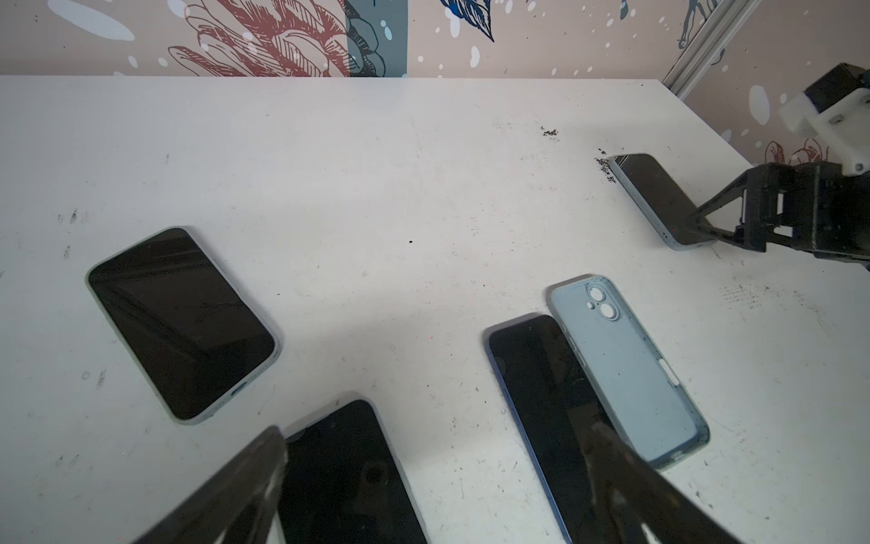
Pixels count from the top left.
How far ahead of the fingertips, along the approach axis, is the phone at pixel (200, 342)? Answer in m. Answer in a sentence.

In the pointing direction, the distance still to close between the jaws and the phone at pixel (200, 342) is 0.110m.

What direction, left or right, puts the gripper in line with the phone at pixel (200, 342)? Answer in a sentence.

Measured against the claw, the phone at pixel (200, 342) lies left.

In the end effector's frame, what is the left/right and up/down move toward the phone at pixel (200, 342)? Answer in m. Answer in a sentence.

In the gripper frame, pointing the fingers straight at the phone at pixel (200, 342) calls for a shift of 0.166m left and 0.057m down.

